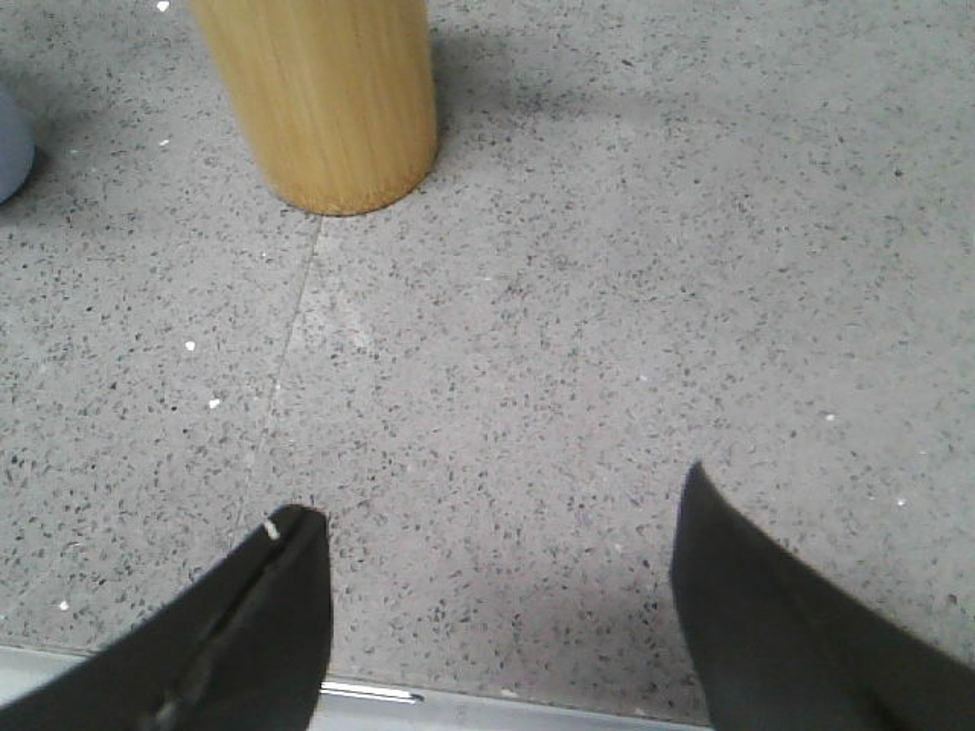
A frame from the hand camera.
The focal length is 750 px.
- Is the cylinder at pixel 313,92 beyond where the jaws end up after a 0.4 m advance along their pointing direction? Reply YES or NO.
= NO
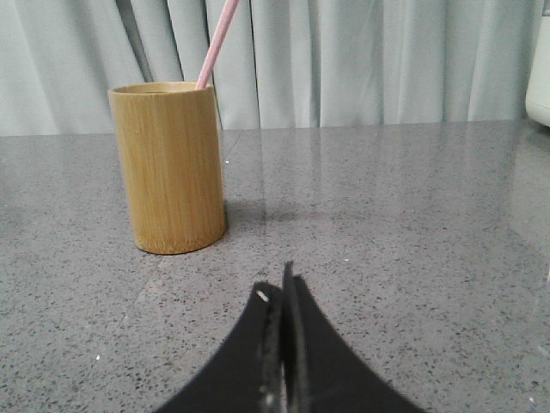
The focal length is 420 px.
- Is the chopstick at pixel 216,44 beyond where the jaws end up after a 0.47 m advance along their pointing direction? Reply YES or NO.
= NO
